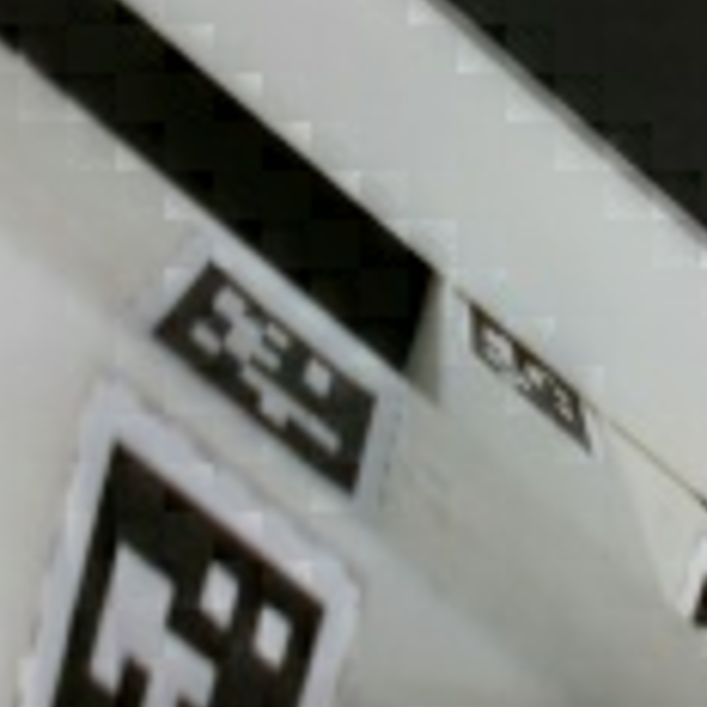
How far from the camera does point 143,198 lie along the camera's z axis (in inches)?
4.29

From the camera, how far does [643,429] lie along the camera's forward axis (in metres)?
0.151

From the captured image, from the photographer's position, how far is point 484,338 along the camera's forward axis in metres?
0.146

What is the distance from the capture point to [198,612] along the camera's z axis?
89 millimetres

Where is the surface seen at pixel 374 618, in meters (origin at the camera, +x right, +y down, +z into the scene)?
(0.002, 0.013, 0.087)

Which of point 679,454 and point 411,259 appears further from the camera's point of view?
point 411,259

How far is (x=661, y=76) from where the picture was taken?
16.9 centimetres

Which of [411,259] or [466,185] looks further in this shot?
[411,259]

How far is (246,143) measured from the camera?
0.586 ft

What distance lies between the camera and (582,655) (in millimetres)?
92

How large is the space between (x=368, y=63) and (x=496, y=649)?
74 mm

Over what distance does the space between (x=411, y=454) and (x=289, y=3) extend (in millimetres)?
59

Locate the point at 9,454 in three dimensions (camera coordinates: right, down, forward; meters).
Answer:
(-0.030, 0.005, 0.089)

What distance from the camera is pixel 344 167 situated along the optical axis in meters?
0.150

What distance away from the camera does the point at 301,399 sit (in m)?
0.097

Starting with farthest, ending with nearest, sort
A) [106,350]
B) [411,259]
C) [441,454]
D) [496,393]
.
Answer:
1. [411,259]
2. [496,393]
3. [441,454]
4. [106,350]

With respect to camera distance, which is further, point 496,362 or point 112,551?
point 496,362

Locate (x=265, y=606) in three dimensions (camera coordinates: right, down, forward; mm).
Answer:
(-8, 13, 88)

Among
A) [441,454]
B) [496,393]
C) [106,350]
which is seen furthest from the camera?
[496,393]

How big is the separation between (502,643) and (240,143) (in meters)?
0.105

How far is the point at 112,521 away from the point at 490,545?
0.036 meters
